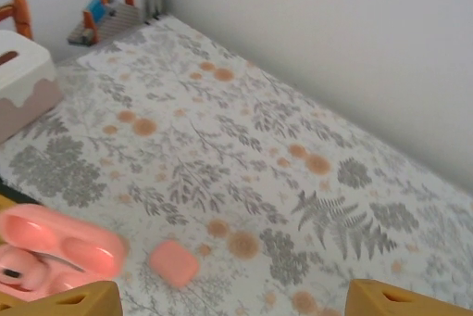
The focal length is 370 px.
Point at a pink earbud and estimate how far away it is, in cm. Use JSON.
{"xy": [18, 269], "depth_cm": 16.3}
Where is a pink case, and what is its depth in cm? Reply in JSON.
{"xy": [43, 237], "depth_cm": 16.6}
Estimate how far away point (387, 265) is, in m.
0.50
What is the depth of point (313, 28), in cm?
65.9
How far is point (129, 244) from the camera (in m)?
0.48
